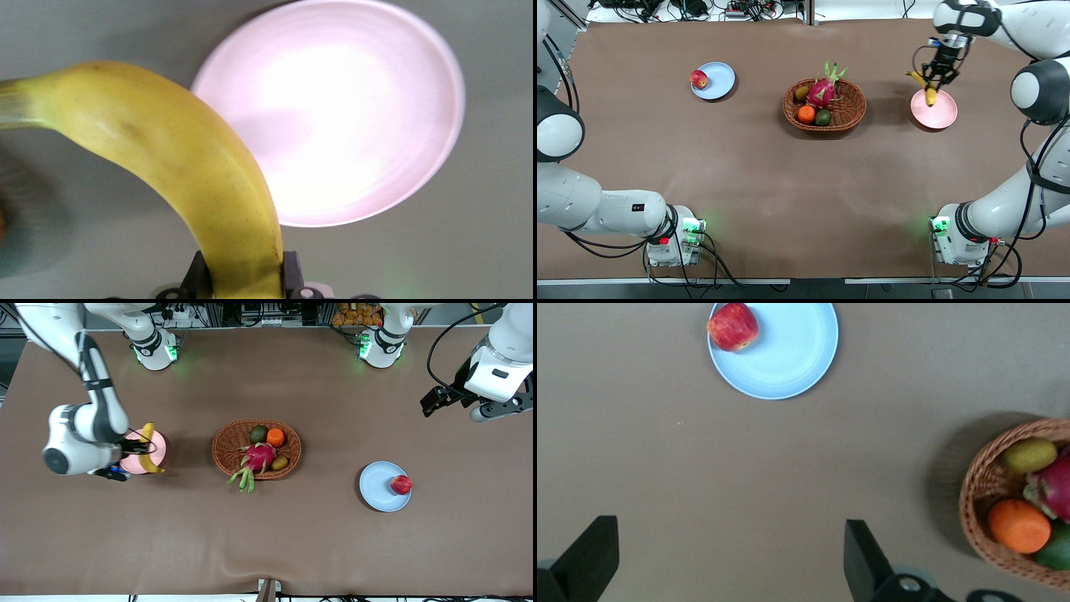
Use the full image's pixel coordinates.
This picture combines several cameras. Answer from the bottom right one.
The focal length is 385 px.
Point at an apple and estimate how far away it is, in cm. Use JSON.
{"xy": [732, 324], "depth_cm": 54.4}
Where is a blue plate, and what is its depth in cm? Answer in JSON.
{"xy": [795, 343], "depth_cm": 60.2}
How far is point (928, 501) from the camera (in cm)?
62.4
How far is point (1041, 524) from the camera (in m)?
0.52
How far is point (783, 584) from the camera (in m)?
0.67
